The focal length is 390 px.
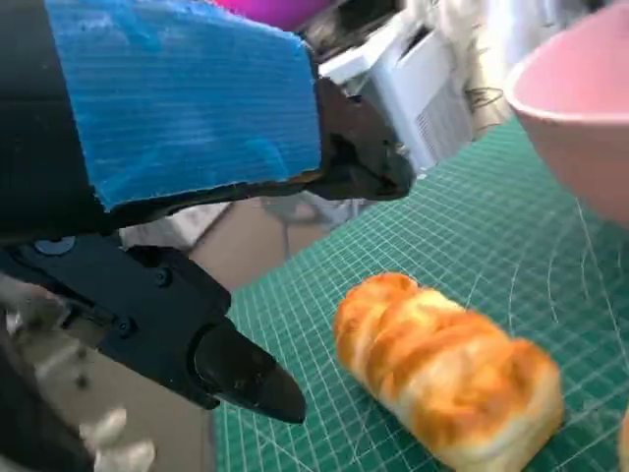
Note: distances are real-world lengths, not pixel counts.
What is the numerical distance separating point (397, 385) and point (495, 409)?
0.037 m

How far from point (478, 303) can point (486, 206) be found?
10.6cm

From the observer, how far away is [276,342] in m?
0.289

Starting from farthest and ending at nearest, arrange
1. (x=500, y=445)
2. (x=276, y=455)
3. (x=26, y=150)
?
(x=276, y=455) → (x=500, y=445) → (x=26, y=150)

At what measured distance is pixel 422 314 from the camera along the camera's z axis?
0.574ft

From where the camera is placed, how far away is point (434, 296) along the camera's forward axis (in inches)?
7.38

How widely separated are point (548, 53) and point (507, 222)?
108 millimetres

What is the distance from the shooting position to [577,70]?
23.3 cm

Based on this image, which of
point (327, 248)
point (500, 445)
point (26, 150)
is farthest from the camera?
point (327, 248)

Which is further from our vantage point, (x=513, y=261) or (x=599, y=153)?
(x=513, y=261)

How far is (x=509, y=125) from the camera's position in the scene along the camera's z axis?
0.399m

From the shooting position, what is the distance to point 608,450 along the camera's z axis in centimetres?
13.7

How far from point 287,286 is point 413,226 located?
123mm

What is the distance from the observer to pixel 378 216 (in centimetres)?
37.4

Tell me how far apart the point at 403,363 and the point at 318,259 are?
211 millimetres

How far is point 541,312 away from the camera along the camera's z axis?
19.7 cm

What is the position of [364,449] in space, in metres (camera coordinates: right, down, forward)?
(0.024, 0.101, 0.183)

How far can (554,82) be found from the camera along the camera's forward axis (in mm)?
226

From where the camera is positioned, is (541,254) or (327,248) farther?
(327,248)

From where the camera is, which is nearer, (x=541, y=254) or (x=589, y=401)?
(x=589, y=401)

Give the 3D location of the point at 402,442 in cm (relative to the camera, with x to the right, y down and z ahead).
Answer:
(4.1, 9.4, 17.6)

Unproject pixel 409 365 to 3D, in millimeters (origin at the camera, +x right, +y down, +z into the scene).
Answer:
(39, 51, 154)

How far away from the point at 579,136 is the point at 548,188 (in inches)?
5.77
